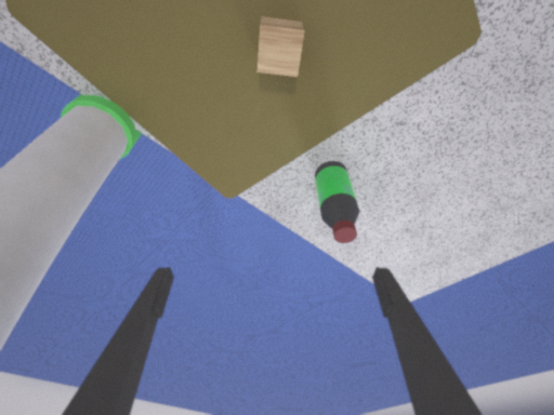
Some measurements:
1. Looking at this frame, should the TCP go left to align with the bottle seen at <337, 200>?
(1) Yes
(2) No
2
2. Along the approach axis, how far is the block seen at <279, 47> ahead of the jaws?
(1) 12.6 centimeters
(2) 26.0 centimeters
2
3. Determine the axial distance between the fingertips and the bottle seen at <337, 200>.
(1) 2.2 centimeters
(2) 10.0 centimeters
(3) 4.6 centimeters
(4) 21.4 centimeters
4
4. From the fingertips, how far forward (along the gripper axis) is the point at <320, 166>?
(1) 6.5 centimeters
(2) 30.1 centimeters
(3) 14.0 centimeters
2
